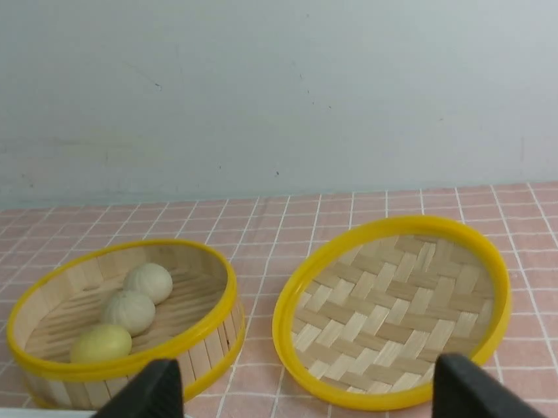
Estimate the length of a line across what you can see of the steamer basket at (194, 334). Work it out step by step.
Actual size ≈ 22.3 cm
Edges: (6, 336), (244, 312)
Size in the image = √((244 − 6)² + (336 − 312)²) = 239 px
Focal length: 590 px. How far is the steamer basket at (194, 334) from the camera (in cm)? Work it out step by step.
Distance = focal length × actual size ÷ size in the image = 590 × 22.3 ÷ 239 = 55.1 cm
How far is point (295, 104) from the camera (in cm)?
82.2
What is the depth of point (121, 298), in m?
0.58
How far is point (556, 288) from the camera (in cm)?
60.6
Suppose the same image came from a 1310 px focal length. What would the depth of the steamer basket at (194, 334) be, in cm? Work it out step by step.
Distance = focal length × actual size ÷ size in the image = 1310 × 22.3 ÷ 239 = 122.2 cm
